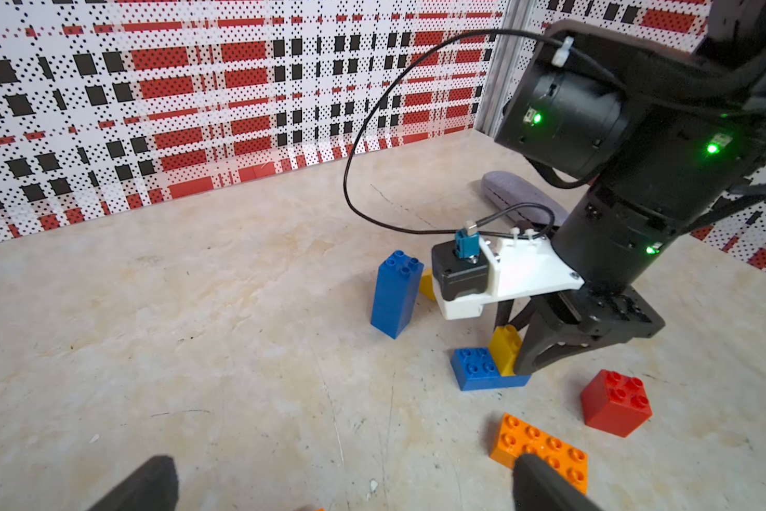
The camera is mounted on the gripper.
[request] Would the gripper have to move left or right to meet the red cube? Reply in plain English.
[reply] With the gripper as reference, the red cube sits to the right.
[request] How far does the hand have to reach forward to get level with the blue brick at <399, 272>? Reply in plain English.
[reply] The gripper's remaining advance to be level with the blue brick at <399, 272> is 222 millimetres.
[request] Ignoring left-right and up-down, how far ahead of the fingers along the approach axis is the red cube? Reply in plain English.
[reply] In the gripper's forward direction, the gap from the tips to the red cube measures 147 millimetres.
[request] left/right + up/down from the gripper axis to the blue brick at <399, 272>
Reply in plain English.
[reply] To center the blue brick at <399, 272> on the tool axis, the gripper moves 53 millimetres to the right and 54 millimetres down.
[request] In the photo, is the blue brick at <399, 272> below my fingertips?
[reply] No.
